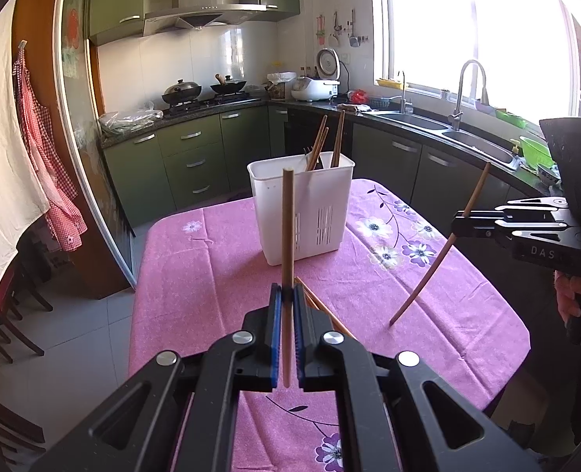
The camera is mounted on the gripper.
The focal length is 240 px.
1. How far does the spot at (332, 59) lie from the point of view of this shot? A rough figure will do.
53 inches
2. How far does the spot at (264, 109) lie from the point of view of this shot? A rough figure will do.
66 inches
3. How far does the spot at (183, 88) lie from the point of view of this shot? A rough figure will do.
54 inches
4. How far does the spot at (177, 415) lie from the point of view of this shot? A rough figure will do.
2 inches
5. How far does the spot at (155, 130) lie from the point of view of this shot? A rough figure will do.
52 inches
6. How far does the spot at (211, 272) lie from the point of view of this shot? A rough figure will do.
15 inches
